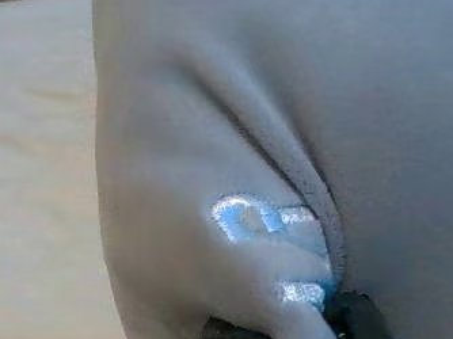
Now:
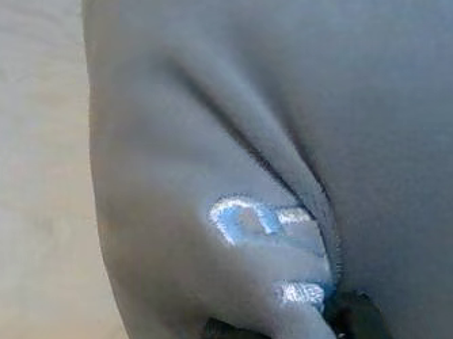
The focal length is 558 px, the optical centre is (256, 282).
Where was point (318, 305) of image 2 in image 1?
moved
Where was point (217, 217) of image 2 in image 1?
moved
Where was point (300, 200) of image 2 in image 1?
moved
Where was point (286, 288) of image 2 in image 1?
moved
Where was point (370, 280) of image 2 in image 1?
moved
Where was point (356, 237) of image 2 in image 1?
moved
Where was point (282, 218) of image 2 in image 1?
moved
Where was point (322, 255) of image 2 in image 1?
moved
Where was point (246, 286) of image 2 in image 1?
moved
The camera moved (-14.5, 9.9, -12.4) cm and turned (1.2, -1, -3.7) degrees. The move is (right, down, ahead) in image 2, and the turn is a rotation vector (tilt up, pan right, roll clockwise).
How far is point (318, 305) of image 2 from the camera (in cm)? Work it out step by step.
Same point in image 1: it moved, so can't triangulate
Depth ≈ 8.0 cm
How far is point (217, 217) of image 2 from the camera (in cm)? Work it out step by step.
Same point in image 1: it moved, so can't triangulate
Depth ≈ 8.9 cm
